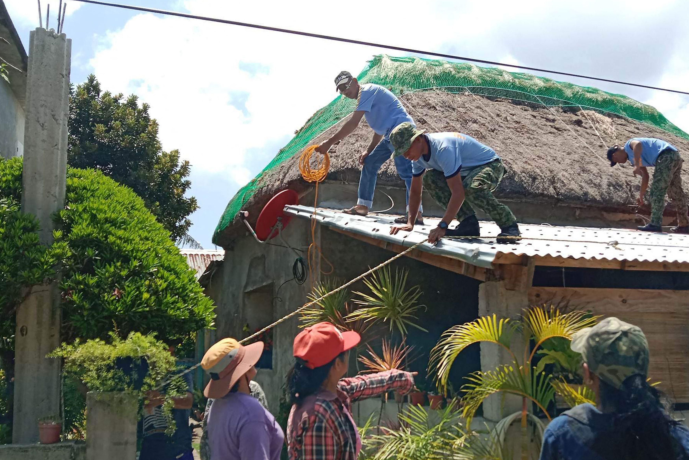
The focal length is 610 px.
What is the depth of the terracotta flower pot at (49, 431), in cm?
427.0
